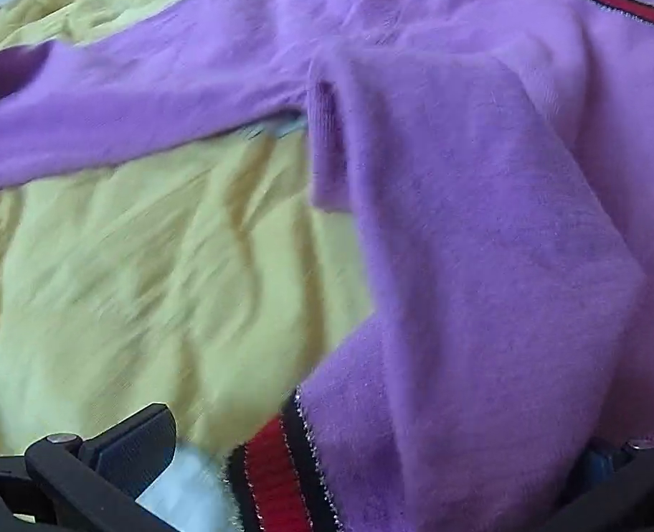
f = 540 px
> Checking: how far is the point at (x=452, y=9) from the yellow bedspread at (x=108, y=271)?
24.0 centimeters
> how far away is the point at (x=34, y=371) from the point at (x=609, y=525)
18.9 centimeters
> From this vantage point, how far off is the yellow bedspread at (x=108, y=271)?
19.8 centimeters
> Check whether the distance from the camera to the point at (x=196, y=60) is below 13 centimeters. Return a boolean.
false
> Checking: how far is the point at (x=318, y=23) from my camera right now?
28.8 centimeters
